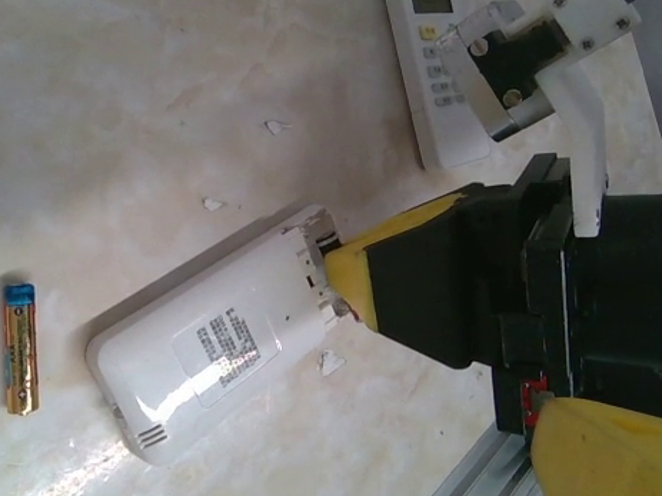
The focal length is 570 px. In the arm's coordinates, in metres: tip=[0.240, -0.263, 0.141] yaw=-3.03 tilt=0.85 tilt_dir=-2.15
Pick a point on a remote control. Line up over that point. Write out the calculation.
Remote control: at (209, 356)
Going straight down, the gripper lands at: (42, 362)
Gap right in the image ≈ 0.059 m
Gap up in the image ≈ 0.001 m
Image right, in the arm's axes = (cos(yaw), sin(yaw)) = (cos(-3.03), sin(-3.03)) = (-0.994, -0.111)
Image up, in the arm's axes = (-sin(yaw), cos(yaw)) = (0.111, -0.994)
Move = gap right × image right + gap up × image up = 0.059 × (-0.994, -0.111) + 0.001 × (0.111, -0.994) = (-0.059, -0.008) m
Target = tip + move = (0.240, -0.263) + (-0.059, -0.008) = (0.181, -0.271) m
Distance to move = √((-0.059)² + (-0.008)²) = 0.060 m
Lined up before the move (within 0.02 m)? 0.060 ≥ 0.02, so no
